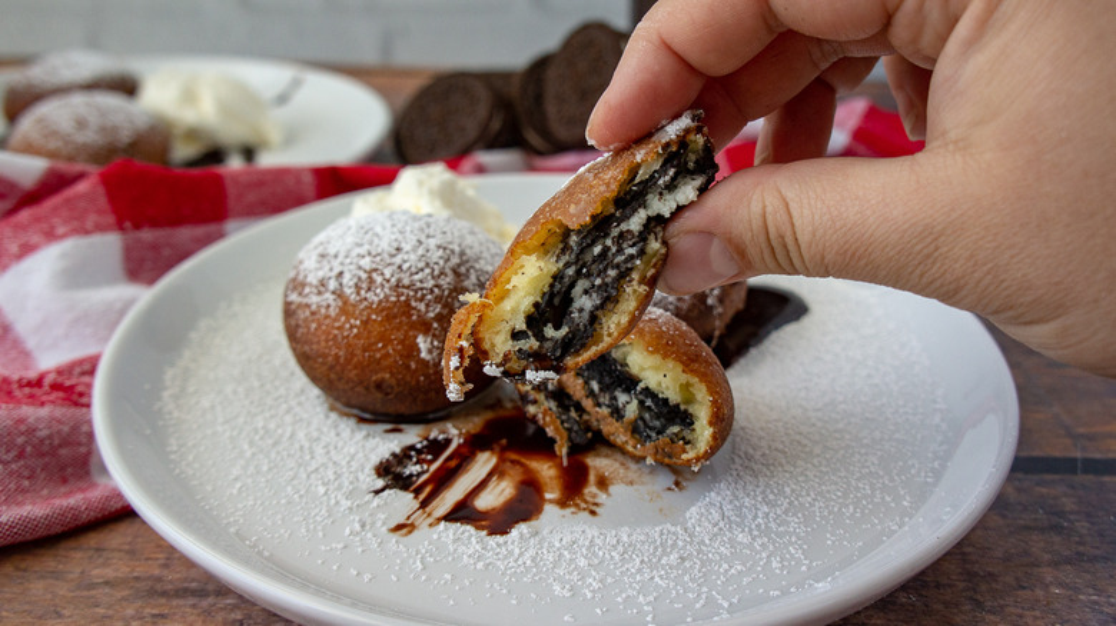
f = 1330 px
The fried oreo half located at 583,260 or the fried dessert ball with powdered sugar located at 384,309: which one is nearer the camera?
The fried oreo half
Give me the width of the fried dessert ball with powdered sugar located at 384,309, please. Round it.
~2 inches
